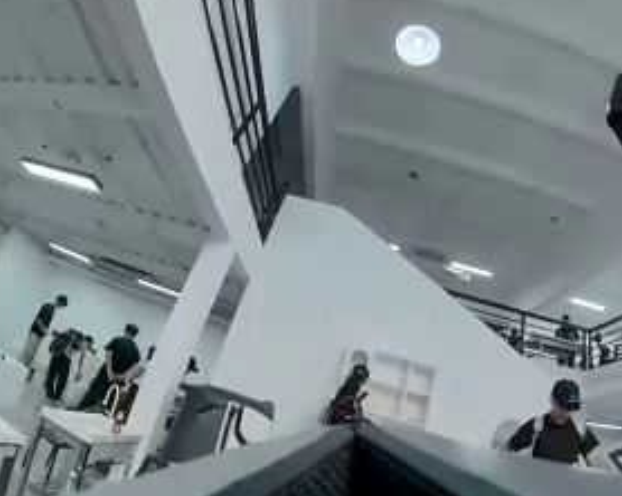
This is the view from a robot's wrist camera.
Report the depth value at the surface at (x=289, y=260). In m, please. Round it. Answer: 4.3 m.
Work out how far the surface at (x=430, y=418) is from the camera's viewpoint. In m, please. Round it. Answer: 3.2 m.
depth of the surface at (x=390, y=32)
In m, please. Round it. Answer: 4.7 m.
So which is further, the surface at (x=497, y=18) or the surface at (x=95, y=186)? Answer: The surface at (x=497, y=18).
